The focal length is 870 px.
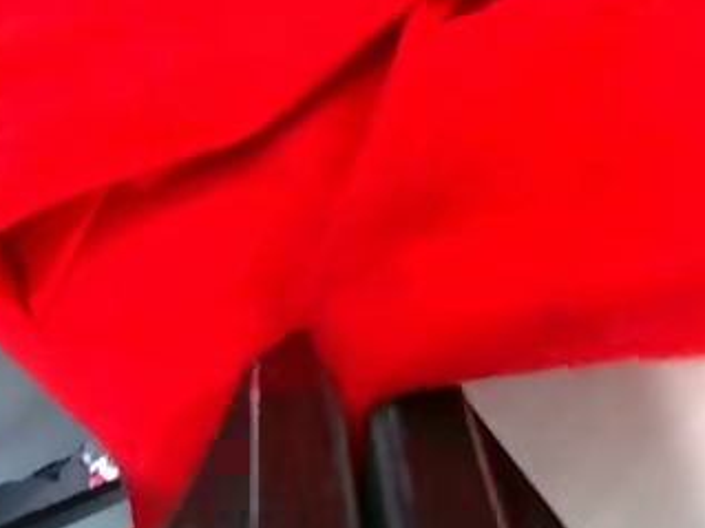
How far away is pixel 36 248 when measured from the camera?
0.343 feet

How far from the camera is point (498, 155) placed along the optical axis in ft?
0.269

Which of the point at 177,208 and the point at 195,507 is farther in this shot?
the point at 177,208

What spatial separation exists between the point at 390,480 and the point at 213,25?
0.185 ft

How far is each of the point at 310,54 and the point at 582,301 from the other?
0.039 metres

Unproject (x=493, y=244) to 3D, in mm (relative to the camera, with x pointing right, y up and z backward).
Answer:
(13, 2, -79)

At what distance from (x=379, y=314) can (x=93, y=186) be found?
4.0 centimetres

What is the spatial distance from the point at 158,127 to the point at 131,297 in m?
0.021

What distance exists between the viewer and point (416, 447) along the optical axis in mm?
69

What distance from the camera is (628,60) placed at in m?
0.082

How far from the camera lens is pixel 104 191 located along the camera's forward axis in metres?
0.099

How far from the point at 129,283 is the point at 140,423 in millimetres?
17

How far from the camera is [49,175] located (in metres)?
0.097

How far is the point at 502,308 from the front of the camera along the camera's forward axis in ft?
0.250

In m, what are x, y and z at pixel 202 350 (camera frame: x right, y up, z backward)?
(-0.017, -0.010, -0.097)

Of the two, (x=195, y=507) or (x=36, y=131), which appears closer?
(x=195, y=507)

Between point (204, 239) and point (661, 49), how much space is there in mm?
51

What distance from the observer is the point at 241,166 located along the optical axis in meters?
0.097

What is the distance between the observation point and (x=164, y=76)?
97 millimetres

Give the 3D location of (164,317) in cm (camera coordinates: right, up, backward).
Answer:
(-2.2, -0.6, -10.0)
